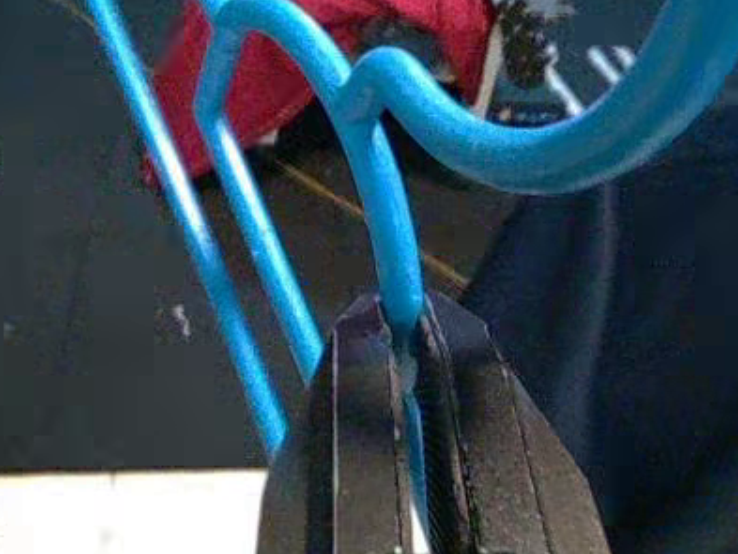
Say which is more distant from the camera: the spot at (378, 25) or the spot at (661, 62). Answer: the spot at (378, 25)
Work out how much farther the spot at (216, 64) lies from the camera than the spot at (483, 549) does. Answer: 8 cm
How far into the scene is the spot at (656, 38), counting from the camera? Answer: 6 cm
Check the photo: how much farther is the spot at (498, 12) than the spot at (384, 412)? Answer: 111 cm
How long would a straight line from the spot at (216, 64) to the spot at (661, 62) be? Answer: 10 cm
